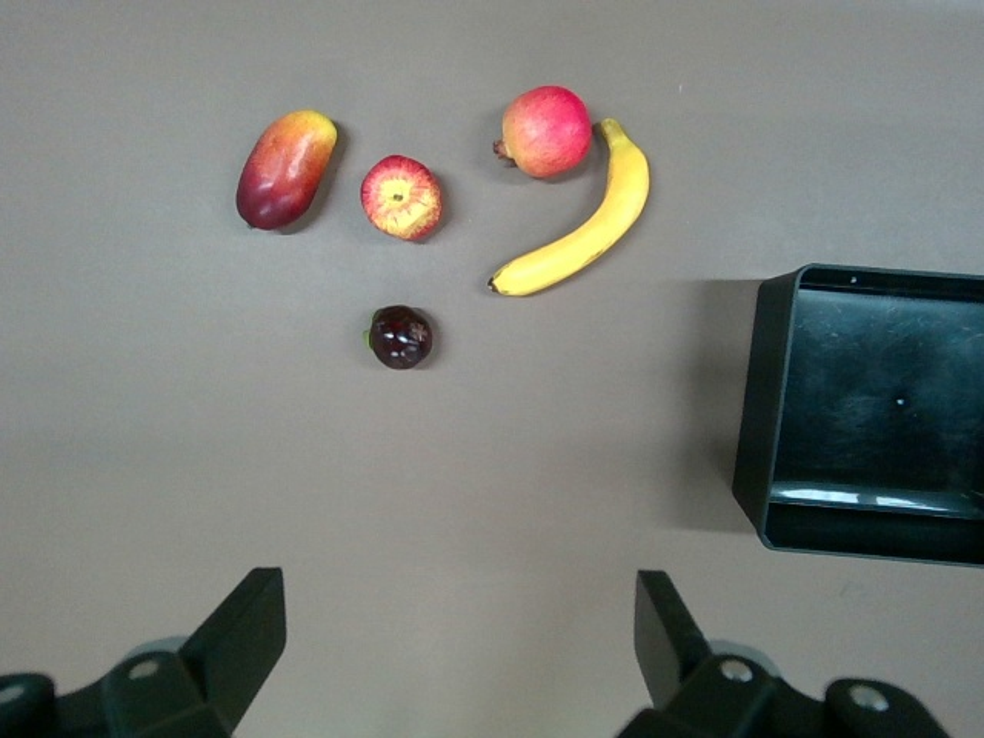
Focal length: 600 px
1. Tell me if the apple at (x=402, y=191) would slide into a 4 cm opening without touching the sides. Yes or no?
No
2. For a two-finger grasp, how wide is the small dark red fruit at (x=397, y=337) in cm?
6.1
